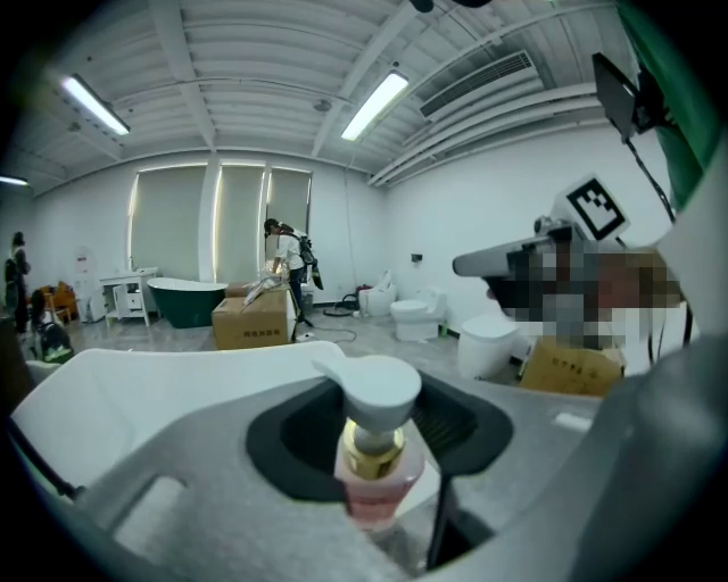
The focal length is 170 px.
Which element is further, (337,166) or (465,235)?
(337,166)

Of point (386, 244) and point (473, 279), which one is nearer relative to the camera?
point (473, 279)

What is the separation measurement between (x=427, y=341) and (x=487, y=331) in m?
0.938

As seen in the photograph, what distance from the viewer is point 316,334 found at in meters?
2.051

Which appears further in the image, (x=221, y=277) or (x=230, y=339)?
(x=221, y=277)

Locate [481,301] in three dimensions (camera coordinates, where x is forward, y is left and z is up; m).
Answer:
(1.873, -1.337, -0.195)

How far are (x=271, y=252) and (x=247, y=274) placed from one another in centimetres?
55.6

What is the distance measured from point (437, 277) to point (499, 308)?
3.303 feet

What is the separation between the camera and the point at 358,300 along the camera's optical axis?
2.988m

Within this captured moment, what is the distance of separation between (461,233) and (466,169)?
0.890 meters

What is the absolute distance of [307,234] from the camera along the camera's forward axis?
2.941 m

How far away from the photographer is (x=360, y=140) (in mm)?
2261

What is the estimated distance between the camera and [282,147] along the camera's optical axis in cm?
215.0

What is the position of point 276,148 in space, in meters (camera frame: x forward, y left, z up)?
(2.112, 1.494, 2.192)

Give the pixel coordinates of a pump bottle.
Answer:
(373, 455)

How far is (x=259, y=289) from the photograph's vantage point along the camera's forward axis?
5.008ft

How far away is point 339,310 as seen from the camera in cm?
306.6

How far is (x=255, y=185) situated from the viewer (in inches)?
92.68
